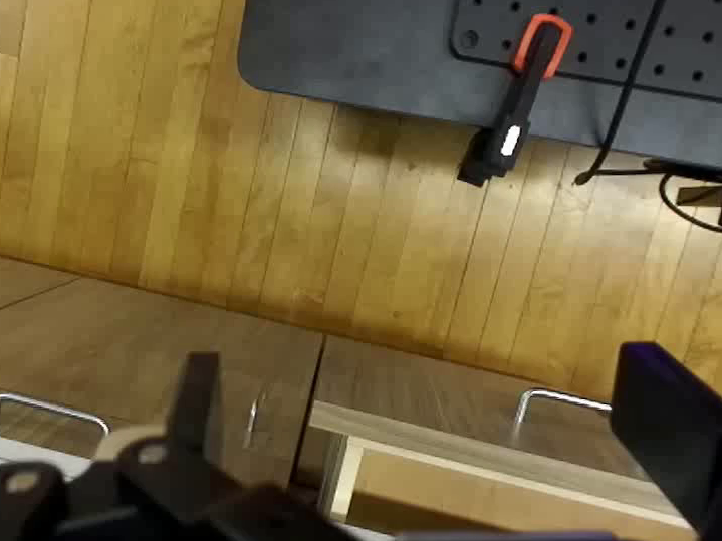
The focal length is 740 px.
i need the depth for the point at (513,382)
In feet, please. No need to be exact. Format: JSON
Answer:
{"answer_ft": 4}
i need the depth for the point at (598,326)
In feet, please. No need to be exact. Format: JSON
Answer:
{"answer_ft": 4}
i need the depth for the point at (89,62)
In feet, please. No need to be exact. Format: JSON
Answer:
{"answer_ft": 4}
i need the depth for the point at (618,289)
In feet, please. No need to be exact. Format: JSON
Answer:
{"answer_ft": 4}
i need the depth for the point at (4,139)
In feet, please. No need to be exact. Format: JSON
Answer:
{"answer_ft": 4}
